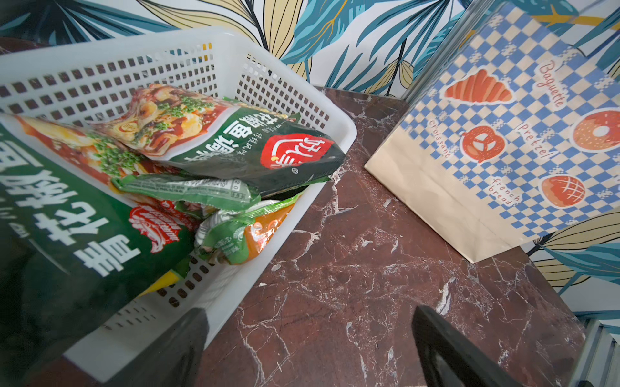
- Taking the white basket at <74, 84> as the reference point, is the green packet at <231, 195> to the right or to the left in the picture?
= right
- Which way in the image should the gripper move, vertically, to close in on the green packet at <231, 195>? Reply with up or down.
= up
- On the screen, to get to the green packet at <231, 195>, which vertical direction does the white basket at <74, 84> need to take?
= down
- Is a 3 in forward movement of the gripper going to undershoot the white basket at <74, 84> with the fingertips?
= Yes.
